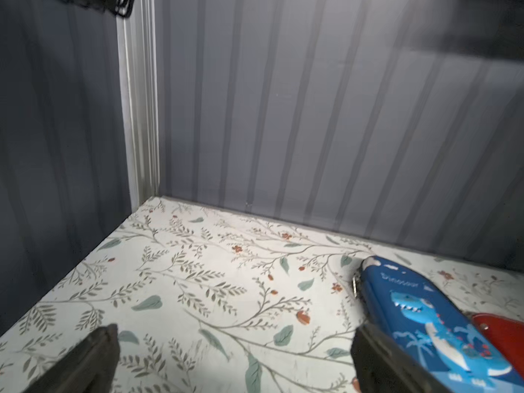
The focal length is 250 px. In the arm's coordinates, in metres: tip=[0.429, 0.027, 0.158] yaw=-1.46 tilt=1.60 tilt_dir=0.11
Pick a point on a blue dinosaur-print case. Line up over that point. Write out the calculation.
Blue dinosaur-print case: at (410, 309)
Going straight down, the gripper lands: below the image
Error right in the image ≈ 0.193 m
Error up in the image ≈ 0.121 m
Image right, in the arm's axes = (cos(yaw), sin(yaw)) = (cos(-1.46), sin(-1.46)) = (0.111, -0.994)
Image up, in the arm's axes = (-sin(yaw), cos(yaw)) = (0.994, 0.111)
Move = error right × image right + error up × image up = 0.193 × (0.111, -0.994) + 0.121 × (0.994, 0.111) = (0.142, -0.178) m
New position = tip + move = (0.429, 0.027) + (0.142, -0.178) = (0.571, -0.151) m
Distance to move = √(0.142² + (-0.178)²) = 0.228 m
Lined up already (within 0.02 m)? 0.228 ≥ 0.02, so no
